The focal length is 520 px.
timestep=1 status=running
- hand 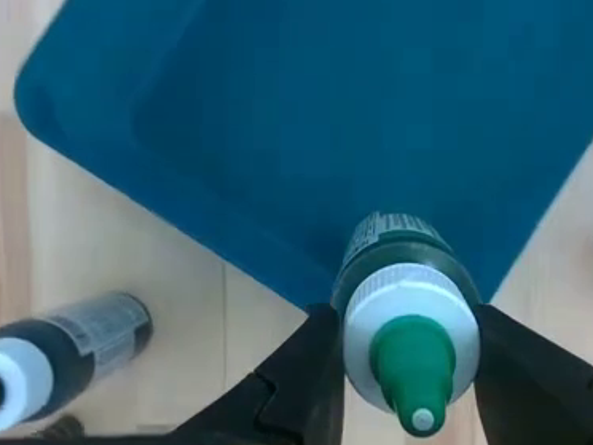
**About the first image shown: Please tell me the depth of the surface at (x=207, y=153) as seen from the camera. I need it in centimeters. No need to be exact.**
26

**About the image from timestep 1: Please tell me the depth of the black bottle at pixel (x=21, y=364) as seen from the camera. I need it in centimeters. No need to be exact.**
17

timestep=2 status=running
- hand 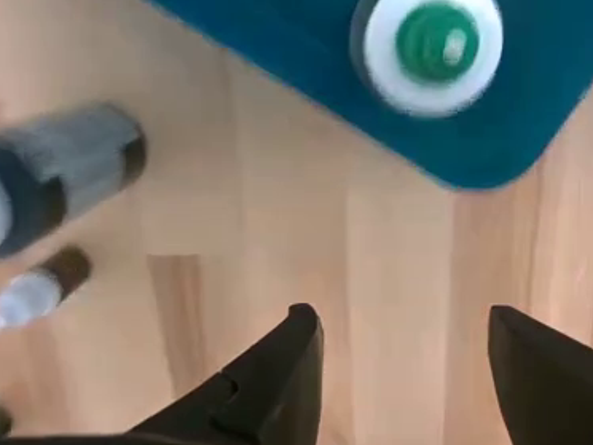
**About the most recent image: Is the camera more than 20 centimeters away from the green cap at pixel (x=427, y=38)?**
no

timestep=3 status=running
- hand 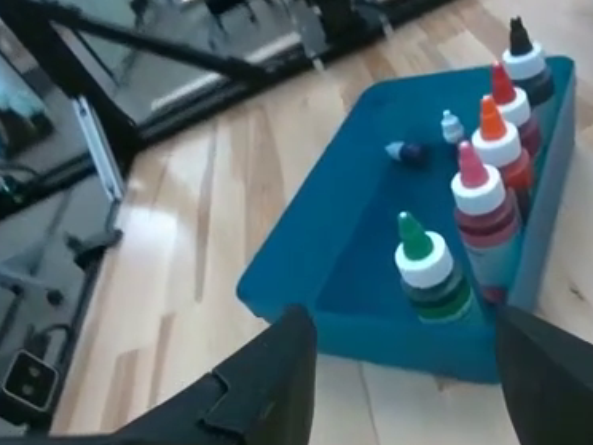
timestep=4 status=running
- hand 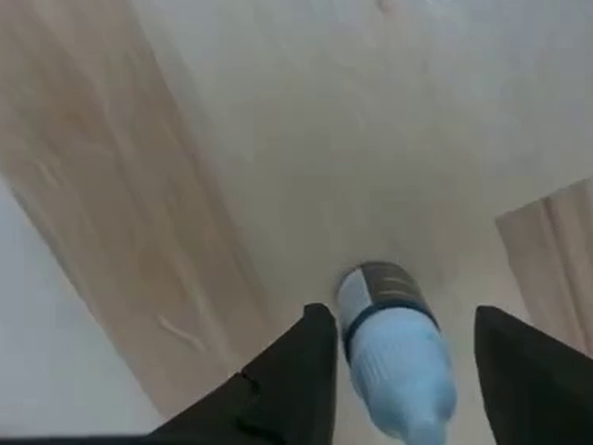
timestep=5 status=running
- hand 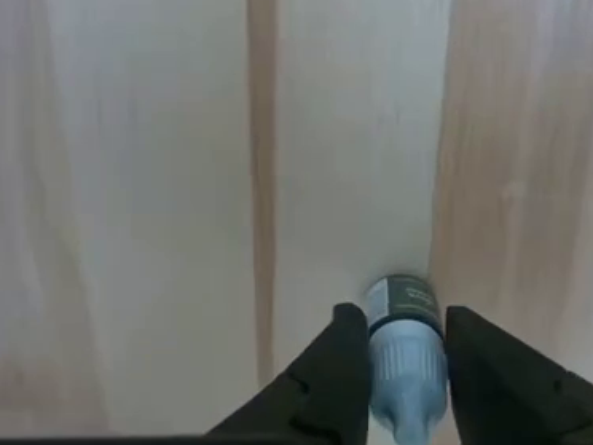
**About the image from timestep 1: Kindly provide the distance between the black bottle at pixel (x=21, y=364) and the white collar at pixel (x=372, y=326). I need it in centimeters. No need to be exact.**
13

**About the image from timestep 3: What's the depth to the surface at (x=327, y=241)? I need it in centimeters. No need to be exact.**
42

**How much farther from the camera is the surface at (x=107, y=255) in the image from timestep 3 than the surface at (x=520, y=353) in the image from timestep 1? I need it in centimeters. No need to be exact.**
55

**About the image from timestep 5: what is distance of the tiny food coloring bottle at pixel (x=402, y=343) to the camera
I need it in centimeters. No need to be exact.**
10

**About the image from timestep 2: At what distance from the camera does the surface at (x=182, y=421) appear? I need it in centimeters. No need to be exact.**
6

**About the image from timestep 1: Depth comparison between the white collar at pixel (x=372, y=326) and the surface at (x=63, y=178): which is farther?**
surface at (x=63, y=178)

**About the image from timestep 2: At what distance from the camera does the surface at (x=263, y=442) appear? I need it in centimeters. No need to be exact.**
6

